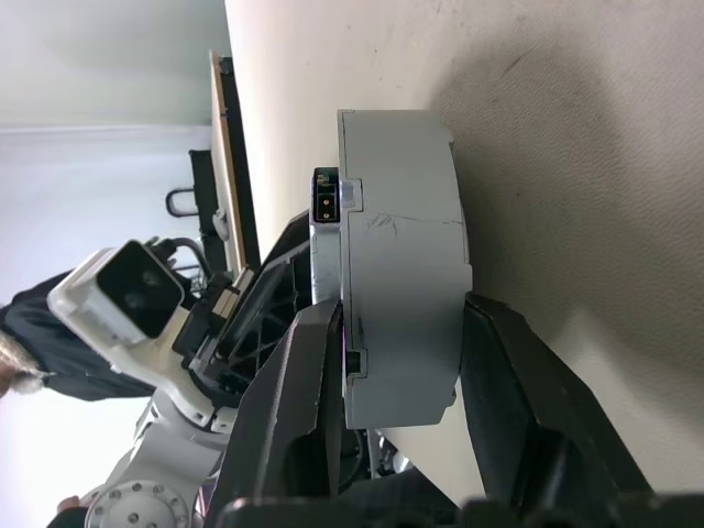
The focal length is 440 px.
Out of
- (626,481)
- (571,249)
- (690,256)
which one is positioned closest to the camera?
(626,481)

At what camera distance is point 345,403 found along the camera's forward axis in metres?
0.097

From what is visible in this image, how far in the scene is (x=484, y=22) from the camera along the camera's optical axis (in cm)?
11.1

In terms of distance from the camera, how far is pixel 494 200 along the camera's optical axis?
0.118m

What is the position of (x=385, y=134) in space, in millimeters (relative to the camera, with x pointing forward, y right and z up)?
(102, 9, 29)

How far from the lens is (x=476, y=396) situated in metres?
0.083

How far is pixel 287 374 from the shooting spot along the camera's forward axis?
69 mm

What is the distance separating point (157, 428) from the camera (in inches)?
10.08

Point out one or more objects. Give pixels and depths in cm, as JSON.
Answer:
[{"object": "housing", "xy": [397, 263], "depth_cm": 8.7}]

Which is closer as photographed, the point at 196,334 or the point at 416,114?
the point at 416,114

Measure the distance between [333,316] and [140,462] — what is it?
240 mm

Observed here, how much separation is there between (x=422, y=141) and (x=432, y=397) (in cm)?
5.8

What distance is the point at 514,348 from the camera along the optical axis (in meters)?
0.072

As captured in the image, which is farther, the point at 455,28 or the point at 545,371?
the point at 455,28

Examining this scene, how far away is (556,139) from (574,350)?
1.96 inches

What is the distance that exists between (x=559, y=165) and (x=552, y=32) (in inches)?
1.10

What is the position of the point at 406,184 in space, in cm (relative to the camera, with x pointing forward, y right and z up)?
(9.3, 1.3, 1.6)

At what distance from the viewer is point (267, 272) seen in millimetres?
177
